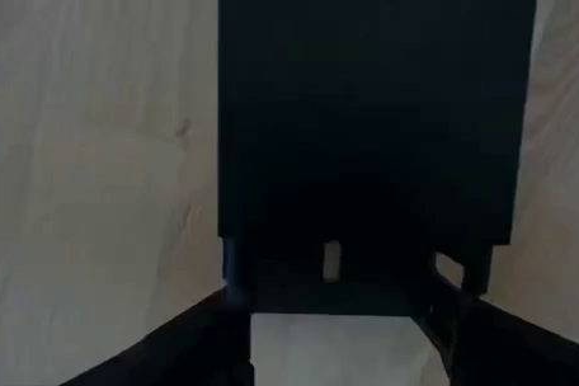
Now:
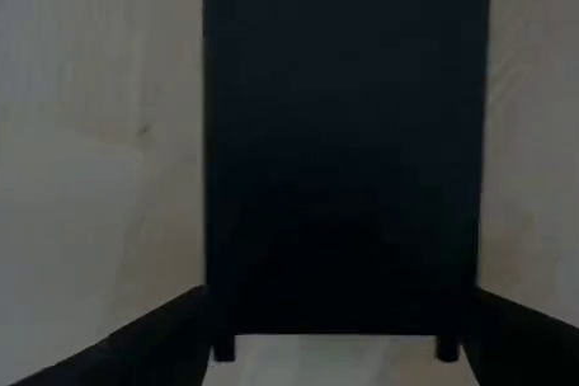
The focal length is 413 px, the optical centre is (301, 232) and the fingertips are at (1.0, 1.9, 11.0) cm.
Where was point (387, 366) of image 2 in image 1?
[423, 363]
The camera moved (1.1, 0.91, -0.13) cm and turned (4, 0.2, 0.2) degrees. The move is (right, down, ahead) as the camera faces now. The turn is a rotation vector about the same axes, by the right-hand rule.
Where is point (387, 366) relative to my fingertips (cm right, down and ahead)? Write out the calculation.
Same point in image 1: (423, 363)
Lens distortion: small
Without the rotation = (423, 363) rotated by (-4, -0.2, -0.2) degrees = (425, 395)
Parallax in x = 425 - 387 = 38 px
Pixels from centre = 425 - 301 = 124 px
Depth = (focal length * move right - pixels from centre * move ahead) / parallax = (413 * 1.1 - 124 * (-0.13)) / 38 = (454.3 - (-16.12)) / 38 = 470.42 / 38 = 12.4 cm
Right of the camera = (x - centre x) * depth / focal length = (387 - 301) * 12.4 / 413 = 2.6 cm
Down from the camera = (y - centre y) * depth / focal length = (366 - 232) * 12.4 / 413 = 4.0 cm
Offset = (right, down, depth) - fingertips = (2.6, 4.0, 12.4) - (1.0, 1.9, 11.0) = (1.6, 2.1, 1.4) cm
Is that point where the fingertips would close? no
